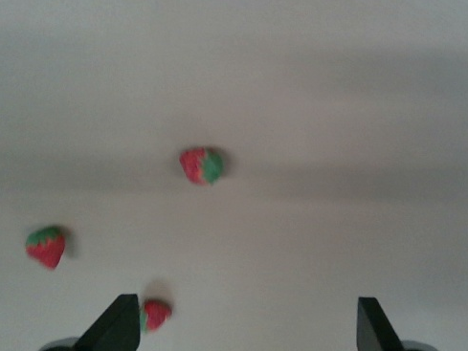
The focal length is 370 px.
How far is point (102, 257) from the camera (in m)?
0.372
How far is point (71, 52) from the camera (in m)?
0.291
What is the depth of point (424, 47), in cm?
29.6
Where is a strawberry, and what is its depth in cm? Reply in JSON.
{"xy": [45, 246], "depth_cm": 33.7}
